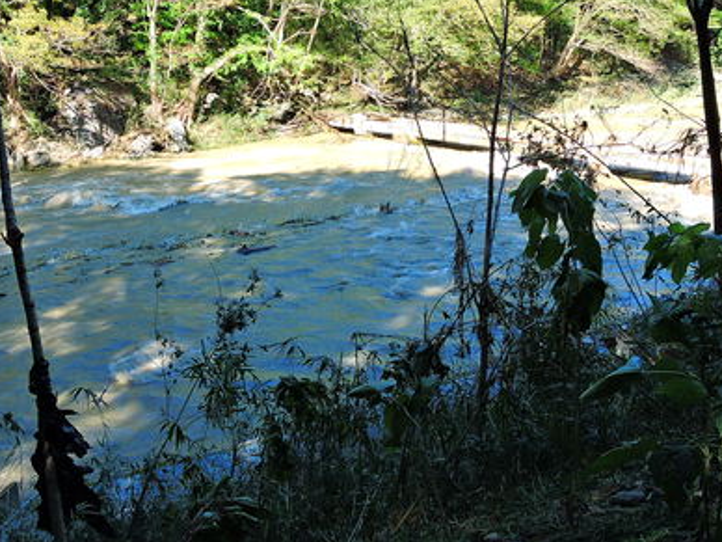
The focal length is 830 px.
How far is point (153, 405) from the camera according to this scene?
5.33 m

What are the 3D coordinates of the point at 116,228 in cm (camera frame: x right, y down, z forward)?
(-346, -61, 1168)

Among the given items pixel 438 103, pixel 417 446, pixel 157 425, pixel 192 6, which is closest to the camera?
pixel 417 446

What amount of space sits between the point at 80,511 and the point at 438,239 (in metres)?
7.80

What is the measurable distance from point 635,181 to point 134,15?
12340mm

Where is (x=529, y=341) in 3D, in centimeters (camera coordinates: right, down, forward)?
(66, 28, 332)

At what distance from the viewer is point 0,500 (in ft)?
10.9

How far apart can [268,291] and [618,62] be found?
54.5 ft

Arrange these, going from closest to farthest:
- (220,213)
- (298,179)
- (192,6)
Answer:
(220,213) < (298,179) < (192,6)

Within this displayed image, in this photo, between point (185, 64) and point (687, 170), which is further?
point (185, 64)

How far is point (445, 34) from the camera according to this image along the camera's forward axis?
18.7m

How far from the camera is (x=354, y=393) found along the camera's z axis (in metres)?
2.16

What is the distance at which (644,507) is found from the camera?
212cm

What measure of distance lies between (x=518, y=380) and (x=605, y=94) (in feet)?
58.8

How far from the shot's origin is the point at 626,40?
19.7m

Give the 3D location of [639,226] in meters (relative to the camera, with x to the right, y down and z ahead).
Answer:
(3.13, -0.51, 9.47)

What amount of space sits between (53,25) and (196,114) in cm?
466

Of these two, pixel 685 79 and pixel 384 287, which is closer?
pixel 384 287

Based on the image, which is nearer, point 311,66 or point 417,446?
point 417,446

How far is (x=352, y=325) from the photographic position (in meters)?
6.95

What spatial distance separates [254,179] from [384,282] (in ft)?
23.9

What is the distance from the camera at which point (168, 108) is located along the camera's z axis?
19825 millimetres

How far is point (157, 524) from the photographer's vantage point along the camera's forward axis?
292cm
